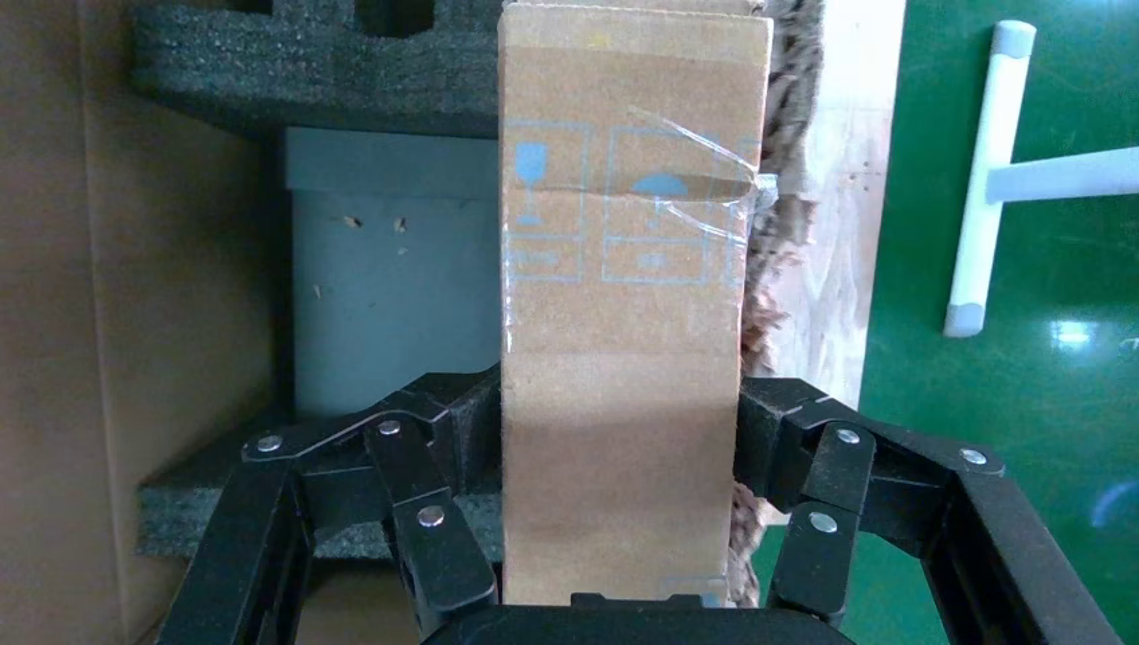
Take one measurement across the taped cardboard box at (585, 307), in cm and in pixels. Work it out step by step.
Actual size ~ 5.0 cm
Edge pixels: (503, 304), (739, 313)
Size in pixels = sqrt((739 - 503)**2 + (313 - 304)**2) = 236 px
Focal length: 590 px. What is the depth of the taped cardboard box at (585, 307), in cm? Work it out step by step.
Distance = focal length * actual size / size in pixels = 590 * 5.0 / 236 = 12.5 cm
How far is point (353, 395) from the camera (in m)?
0.43
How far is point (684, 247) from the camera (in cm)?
12.2
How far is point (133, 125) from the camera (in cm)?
31.0
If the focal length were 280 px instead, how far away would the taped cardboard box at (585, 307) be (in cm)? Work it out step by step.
Distance = focal length * actual size / size in pixels = 280 * 5.0 / 236 = 5.9 cm
